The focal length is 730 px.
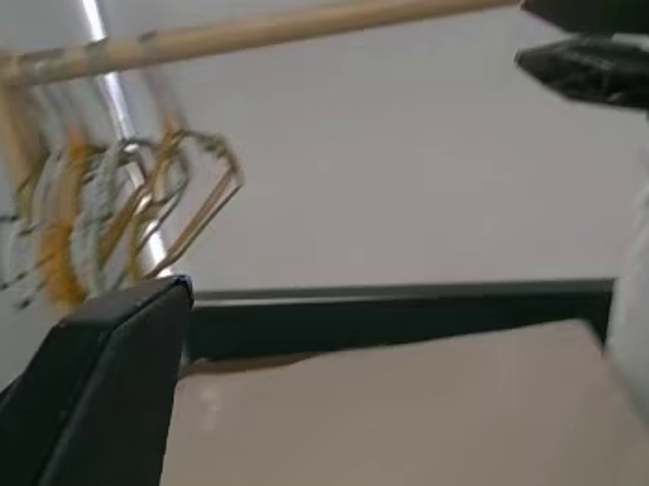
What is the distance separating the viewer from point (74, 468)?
0.218ft

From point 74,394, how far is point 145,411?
0.050 feet

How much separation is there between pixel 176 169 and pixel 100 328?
633mm

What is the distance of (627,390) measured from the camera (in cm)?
56.1

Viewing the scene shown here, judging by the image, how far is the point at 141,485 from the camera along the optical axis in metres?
0.083

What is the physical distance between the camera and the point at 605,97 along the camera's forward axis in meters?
0.349

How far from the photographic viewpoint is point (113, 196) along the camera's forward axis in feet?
2.230

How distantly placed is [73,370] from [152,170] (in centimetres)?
63.6

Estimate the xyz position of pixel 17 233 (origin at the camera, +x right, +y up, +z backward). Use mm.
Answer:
(-267, 8, -649)

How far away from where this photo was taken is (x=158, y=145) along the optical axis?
0.705 metres

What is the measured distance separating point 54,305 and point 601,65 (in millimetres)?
476

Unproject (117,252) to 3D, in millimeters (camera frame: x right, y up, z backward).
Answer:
(-180, -8, -647)

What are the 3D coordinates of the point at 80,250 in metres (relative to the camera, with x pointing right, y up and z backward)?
(-0.204, -0.006, -0.624)

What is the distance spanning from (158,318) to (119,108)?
65.9 centimetres

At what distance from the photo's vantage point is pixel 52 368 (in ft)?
0.241

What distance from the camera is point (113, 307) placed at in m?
0.086

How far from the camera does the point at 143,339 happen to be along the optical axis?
83mm

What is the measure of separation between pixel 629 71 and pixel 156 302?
307 millimetres
